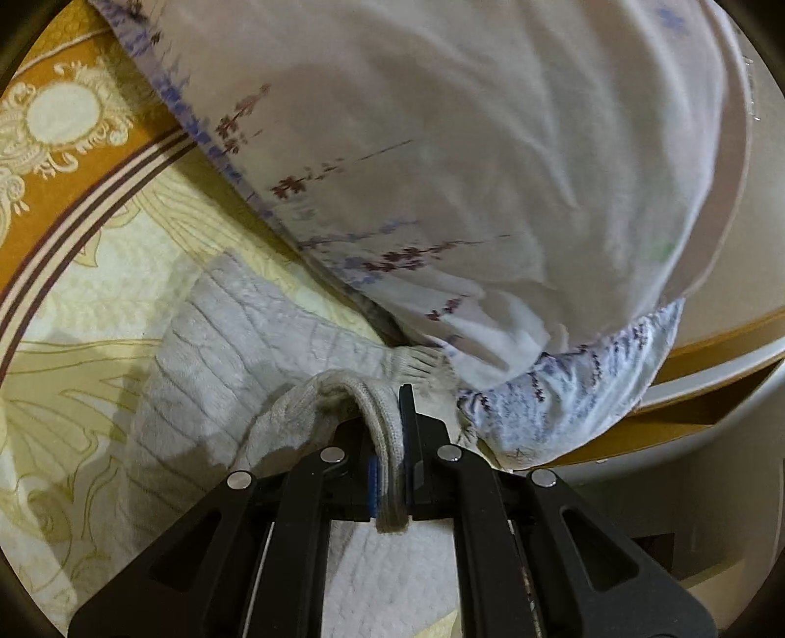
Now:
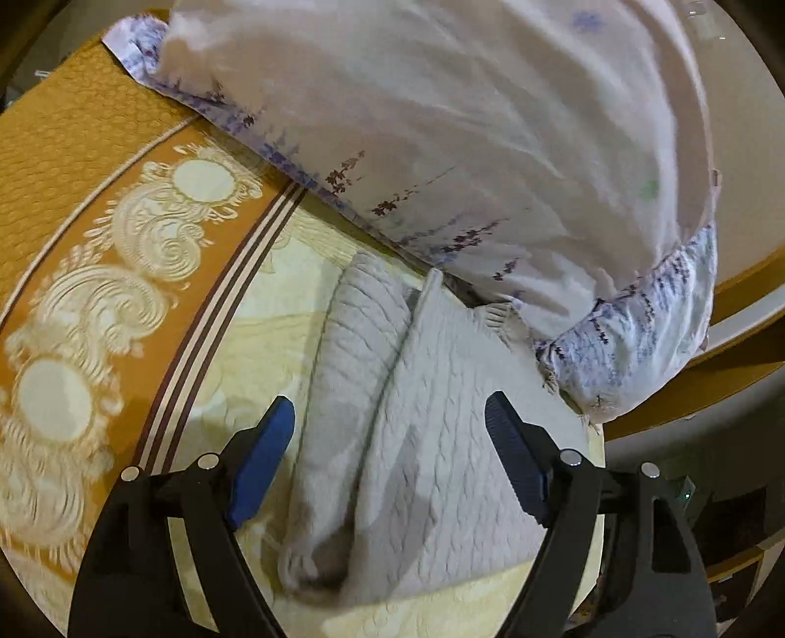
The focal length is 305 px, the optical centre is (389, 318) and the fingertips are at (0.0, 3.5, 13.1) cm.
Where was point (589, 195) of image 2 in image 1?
[596, 238]
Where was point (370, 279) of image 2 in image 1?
[224, 299]
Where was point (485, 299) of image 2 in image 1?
[412, 339]
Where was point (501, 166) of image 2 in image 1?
[489, 159]
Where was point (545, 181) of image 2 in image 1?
[548, 204]
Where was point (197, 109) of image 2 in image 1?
[111, 21]
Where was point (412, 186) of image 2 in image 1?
[335, 159]
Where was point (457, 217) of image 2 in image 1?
[398, 225]
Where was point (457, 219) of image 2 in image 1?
[396, 227]
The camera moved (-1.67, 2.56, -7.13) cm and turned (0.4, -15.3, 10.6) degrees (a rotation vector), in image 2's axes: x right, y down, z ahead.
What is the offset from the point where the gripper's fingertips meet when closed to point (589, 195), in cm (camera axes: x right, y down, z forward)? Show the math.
Same point in image 1: (596, 238)
Lens distortion: too large to triangulate
Depth: about 16.2 cm
Right of the camera: about 13.6 cm
Down from the camera: about -8.4 cm
From the fingertips = (right, down, depth) - fingertips = (13.6, -8.4, 16.2) - (0.0, 3.5, 13.1) = (13.6, -11.9, 3.1) cm
If I closed now, would that point be between the fingertips? no
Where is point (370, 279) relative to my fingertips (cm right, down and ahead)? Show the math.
Same point in image 1: (224, 299)
Lens distortion: too large to triangulate
Depth: about 17.3 cm
Right of the camera = (x - centre x) * depth / focal length = (370 - 389) * 17.3 / 305 = -1.1 cm
Down from the camera = (y - centre y) * depth / focal length = (279 - 318) * 17.3 / 305 = -2.2 cm
From the fingertips = (right, down, depth) - fingertips = (-1.1, -2.2, 17.3) - (0.0, 3.5, 13.1) = (-1.1, -5.7, 4.2) cm
If I closed now, would that point be between the fingertips? no
